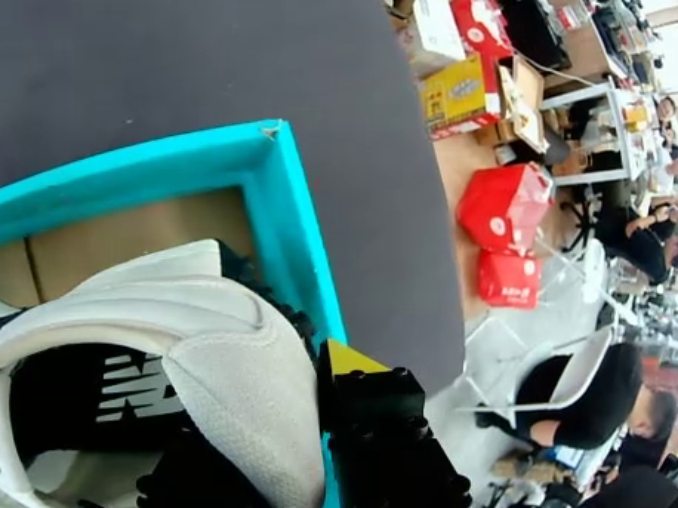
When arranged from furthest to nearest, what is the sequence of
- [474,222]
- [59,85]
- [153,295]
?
[474,222]
[59,85]
[153,295]

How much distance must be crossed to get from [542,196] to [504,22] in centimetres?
90.9

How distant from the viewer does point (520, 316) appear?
170.2 cm

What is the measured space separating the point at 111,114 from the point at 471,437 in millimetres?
2208

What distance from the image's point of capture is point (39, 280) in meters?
0.179

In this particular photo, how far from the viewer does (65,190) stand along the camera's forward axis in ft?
0.348

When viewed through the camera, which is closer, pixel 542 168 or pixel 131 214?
pixel 131 214

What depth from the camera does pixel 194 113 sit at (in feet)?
0.778

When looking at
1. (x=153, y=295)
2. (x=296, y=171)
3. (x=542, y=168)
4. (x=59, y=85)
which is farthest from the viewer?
(x=542, y=168)

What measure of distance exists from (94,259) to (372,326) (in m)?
0.282

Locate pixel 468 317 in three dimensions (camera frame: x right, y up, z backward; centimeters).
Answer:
(65.9, -33.2, -147.8)

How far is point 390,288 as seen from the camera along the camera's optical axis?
34.1 cm

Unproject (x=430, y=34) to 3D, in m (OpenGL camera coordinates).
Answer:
(0.398, 0.864, -1.003)

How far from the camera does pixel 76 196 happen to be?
0.403 ft

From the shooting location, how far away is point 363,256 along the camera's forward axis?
32.3 centimetres

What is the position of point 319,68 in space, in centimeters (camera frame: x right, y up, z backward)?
(-1.7, 19.2, -28.6)

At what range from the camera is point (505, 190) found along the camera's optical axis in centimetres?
123.9

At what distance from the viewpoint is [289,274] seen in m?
0.189

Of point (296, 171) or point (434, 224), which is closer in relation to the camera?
point (296, 171)

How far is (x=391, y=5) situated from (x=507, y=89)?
65.6cm

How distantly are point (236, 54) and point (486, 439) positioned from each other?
2376 millimetres

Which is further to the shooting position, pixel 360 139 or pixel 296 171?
pixel 360 139

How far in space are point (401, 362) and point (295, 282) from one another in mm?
235
